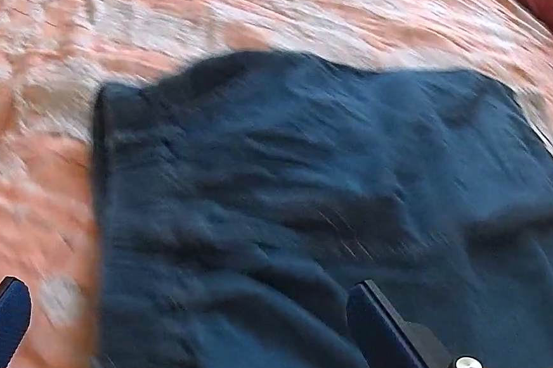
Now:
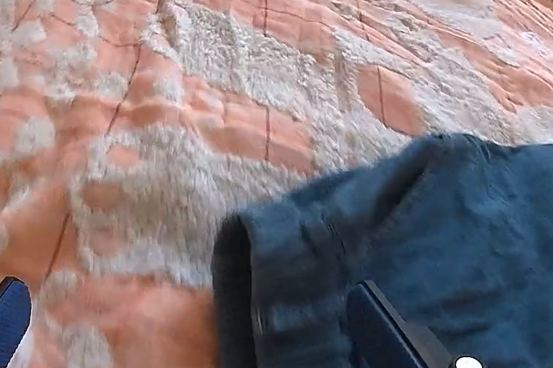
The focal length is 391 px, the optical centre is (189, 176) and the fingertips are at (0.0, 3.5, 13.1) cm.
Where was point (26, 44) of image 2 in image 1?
out of view
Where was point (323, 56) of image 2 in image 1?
[197, 20]
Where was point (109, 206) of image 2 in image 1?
[37, 99]
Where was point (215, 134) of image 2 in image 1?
[106, 62]
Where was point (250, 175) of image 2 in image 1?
[124, 80]
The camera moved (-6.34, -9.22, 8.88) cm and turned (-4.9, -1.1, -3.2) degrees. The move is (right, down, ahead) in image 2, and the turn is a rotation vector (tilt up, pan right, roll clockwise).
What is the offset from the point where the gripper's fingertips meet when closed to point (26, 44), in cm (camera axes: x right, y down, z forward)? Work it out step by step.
Same point in image 1: out of view, so can't triangulate
Estimated depth: about 19.2 cm
Right of the camera: about -8.9 cm
Down from the camera: about -7.3 cm
Offset = (right, down, depth) - fingertips = (-8.9, -7.3, 19.2) - (0.0, 3.5, 13.1) = (-8.9, -10.8, 6.1) cm
Between the fingers? no
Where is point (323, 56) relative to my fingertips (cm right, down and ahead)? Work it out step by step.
Same point in image 1: (197, 20)
Lens distortion: too large to triangulate
Estimated depth: about 23.4 cm
Right of the camera: about 8.7 cm
Down from the camera: about -7.8 cm
Offset = (right, down, depth) - fingertips = (8.7, -7.8, 23.4) - (0.0, 3.5, 13.1) = (8.7, -11.3, 10.3) cm
Between the fingers? no
